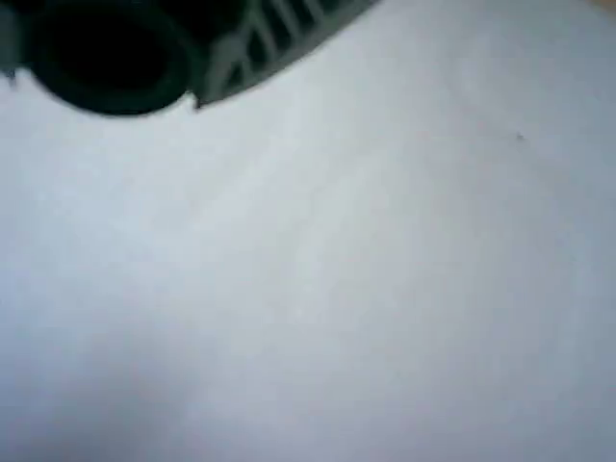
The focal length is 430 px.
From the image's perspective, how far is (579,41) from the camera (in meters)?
0.144

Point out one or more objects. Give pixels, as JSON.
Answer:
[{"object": "black sleeve", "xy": [105, 58]}]
